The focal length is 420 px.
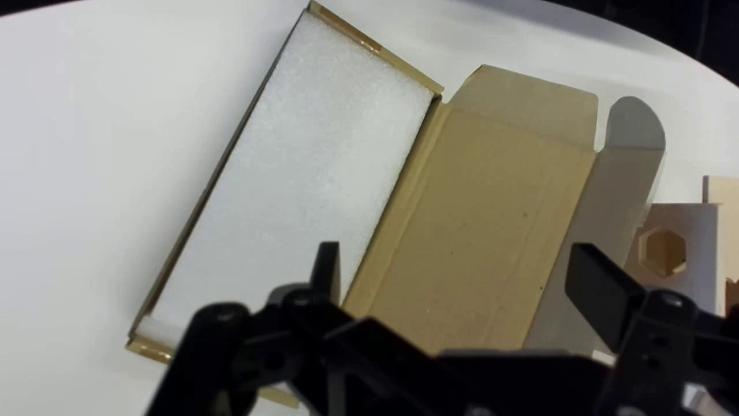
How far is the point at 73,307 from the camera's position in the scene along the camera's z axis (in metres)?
0.297

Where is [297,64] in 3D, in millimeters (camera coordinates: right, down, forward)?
(-62, -120, 348)

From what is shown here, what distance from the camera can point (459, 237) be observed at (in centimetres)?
32.3

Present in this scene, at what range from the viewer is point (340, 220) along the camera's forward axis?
356 mm

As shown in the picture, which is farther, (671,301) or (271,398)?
(271,398)

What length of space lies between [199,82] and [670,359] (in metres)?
0.331

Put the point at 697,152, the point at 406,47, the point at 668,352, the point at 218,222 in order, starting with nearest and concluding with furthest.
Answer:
the point at 668,352 → the point at 218,222 → the point at 406,47 → the point at 697,152

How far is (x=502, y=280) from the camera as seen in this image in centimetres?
31.3

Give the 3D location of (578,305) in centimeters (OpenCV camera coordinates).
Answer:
(7.3, 3.4, 15.0)

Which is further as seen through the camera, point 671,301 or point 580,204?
point 580,204

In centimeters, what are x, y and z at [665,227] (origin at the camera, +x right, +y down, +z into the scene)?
(22.7, 1.3, 32.8)

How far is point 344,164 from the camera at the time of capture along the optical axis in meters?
0.356

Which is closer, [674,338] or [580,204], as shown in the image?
[674,338]

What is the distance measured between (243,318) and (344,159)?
0.259 metres

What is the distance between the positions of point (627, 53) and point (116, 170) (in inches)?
20.31

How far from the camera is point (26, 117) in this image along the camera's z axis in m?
0.288

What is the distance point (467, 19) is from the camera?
40.1 centimetres

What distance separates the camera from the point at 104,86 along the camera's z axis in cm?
30.2

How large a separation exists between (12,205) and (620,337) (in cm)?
35.6

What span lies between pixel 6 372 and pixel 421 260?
0.960 feet

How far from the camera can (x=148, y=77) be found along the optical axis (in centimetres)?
31.2

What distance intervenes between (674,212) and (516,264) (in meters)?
0.130

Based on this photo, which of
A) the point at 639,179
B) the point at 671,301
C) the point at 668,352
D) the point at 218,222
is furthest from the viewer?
the point at 218,222
